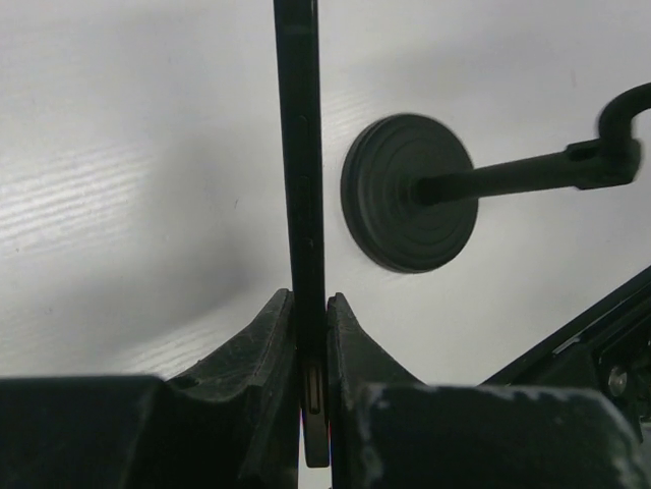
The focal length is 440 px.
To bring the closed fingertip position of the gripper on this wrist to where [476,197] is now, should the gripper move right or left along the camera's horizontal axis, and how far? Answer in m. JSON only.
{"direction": "right", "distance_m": 0.093}

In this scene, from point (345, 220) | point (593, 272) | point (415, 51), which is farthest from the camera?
point (593, 272)

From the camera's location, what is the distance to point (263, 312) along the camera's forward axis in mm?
121

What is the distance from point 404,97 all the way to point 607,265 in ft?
0.92

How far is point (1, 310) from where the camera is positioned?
207 millimetres

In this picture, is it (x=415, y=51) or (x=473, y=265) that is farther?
(x=473, y=265)

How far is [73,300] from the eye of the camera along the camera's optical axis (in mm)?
221

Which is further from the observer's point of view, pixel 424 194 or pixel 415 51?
pixel 415 51

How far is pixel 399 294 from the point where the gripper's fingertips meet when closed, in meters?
0.17

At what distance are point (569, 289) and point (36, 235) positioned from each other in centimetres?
41.4

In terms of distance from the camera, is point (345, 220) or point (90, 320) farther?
point (345, 220)

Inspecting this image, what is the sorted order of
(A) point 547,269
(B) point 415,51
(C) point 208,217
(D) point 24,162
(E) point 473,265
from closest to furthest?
(D) point 24,162 < (C) point 208,217 < (B) point 415,51 < (E) point 473,265 < (A) point 547,269

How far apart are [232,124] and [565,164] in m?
0.18

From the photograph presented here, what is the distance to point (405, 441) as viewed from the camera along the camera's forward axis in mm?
31

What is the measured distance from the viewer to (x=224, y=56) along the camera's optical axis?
257 mm

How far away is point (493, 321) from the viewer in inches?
14.02

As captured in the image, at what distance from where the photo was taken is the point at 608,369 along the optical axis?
16.50 inches

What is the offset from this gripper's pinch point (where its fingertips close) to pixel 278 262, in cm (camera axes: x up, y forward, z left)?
(0.7, 12.2, 2.6)

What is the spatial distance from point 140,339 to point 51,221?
0.07 meters

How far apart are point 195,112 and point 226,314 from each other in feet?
0.38

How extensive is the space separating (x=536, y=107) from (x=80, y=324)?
0.38 metres

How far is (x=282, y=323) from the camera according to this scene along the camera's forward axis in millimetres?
111

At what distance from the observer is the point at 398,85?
0.31m

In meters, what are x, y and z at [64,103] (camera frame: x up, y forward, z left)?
(0.070, 0.220, 0.130)

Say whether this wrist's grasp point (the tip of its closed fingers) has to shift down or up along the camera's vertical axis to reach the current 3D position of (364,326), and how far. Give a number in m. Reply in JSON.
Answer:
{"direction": "down", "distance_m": 0.037}

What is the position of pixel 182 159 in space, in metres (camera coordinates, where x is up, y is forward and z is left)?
(0.047, 0.246, 0.079)

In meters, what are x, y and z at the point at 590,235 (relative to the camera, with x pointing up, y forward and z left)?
(0.008, 0.417, -0.253)
